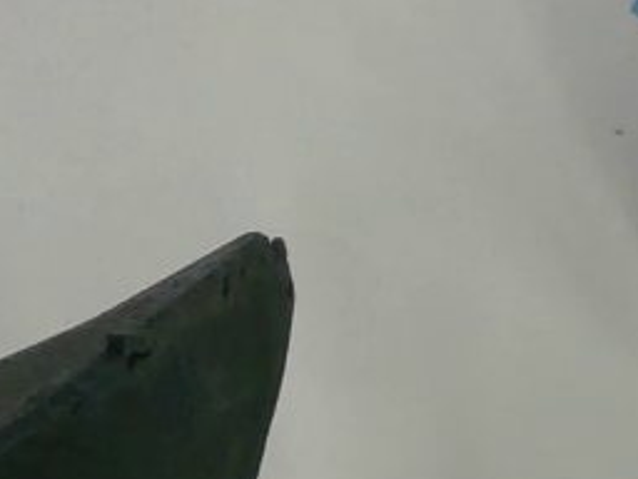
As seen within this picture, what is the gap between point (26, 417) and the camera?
0.315 ft

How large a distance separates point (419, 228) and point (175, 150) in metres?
0.11

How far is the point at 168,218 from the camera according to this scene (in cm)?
46.6

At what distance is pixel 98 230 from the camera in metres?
0.47

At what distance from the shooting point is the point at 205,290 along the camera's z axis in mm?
128

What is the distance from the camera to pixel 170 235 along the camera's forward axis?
46.3 centimetres

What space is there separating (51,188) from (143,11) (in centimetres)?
9.3

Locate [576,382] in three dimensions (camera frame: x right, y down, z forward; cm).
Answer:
(10.3, 5.8, 43.0)

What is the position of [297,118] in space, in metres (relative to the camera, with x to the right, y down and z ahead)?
(-0.007, -0.053, 0.485)

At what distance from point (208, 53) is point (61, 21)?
0.06 meters

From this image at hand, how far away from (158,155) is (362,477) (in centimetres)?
15.9

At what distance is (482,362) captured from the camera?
43.6 centimetres

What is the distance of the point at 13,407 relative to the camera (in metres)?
0.10

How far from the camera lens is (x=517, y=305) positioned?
1.462ft

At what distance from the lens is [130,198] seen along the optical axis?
1.543 feet

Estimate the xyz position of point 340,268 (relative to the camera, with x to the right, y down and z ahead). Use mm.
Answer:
(11, 11, 455)

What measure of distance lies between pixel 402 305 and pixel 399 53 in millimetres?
123
